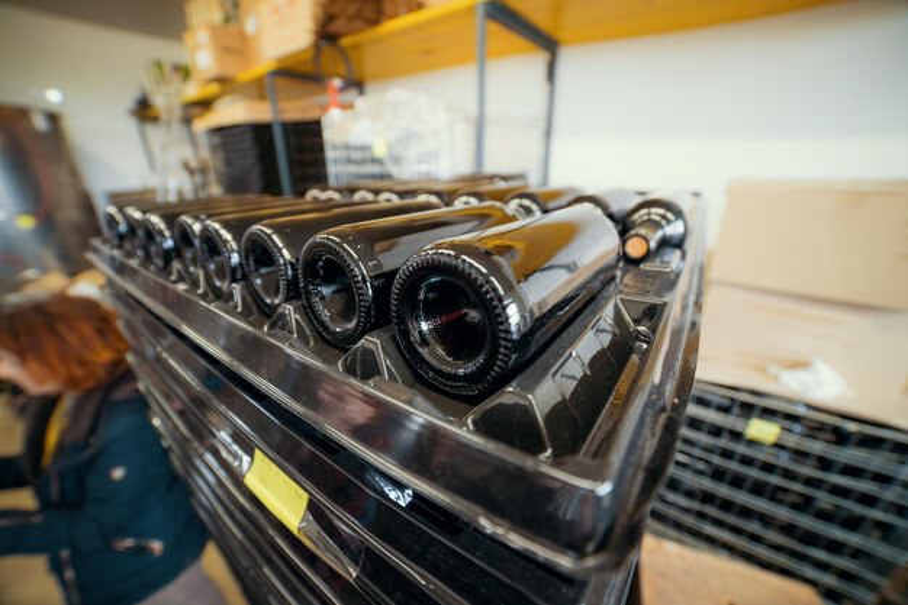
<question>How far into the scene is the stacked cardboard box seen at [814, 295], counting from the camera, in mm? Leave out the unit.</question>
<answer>674</answer>
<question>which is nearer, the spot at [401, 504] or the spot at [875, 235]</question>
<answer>spot at [401, 504]</answer>
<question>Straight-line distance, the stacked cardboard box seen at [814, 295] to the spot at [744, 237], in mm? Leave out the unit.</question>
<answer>137</answer>
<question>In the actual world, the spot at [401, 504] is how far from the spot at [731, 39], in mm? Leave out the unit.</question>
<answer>1081</answer>
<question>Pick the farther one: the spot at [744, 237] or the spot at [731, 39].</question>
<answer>spot at [731, 39]</answer>
